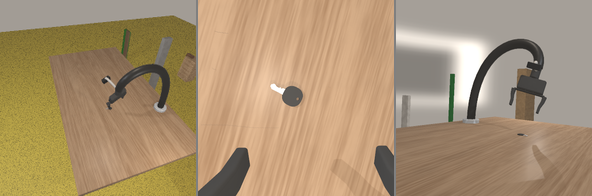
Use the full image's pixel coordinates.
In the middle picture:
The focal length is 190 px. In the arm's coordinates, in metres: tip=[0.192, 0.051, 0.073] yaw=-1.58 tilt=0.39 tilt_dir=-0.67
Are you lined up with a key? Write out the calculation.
Key: at (289, 95)
Going straight down, the gripper lands at: (293, 129)
Gap right in the picture: about -0.005 m
Gap up in the picture: about 0.047 m
Picture right, in the arm's axes = (cos(yaw), sin(yaw)) = (cos(-1.58), sin(-1.58)) = (-0.009, -1.000)
Picture up, in the arm's axes = (-sin(yaw), cos(yaw)) = (1.000, -0.009)
Move = gap right * picture right + gap up * picture up = -0.005 * (-0.009, -1.000) + 0.047 * (1.000, -0.009) = (0.047, 0.005) m
Goal = tip + move = (0.192, 0.051) + (0.047, 0.005) = (0.239, 0.056) m
Length of the move = sqrt(0.047^2 + 0.005^2) = 0.047 m
Lined up (within 0.02 m)? 0.047 >= 0.02, so no
